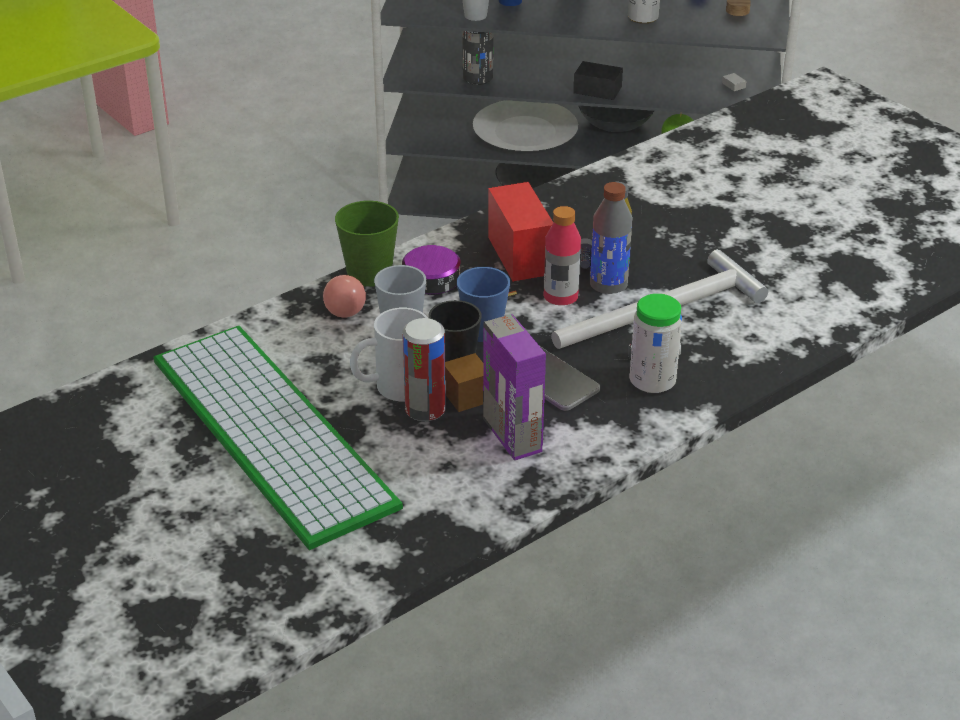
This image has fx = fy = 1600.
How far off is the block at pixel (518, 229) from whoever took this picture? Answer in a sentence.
In camera coordinates, the block at pixel (518, 229) has a depth of 2.29 m.
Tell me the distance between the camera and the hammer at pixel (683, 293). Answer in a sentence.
The hammer at pixel (683, 293) is at a depth of 2.27 m.
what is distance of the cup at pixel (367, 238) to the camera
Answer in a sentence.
The z-distance from the camera to the cup at pixel (367, 238) is 2.26 m.
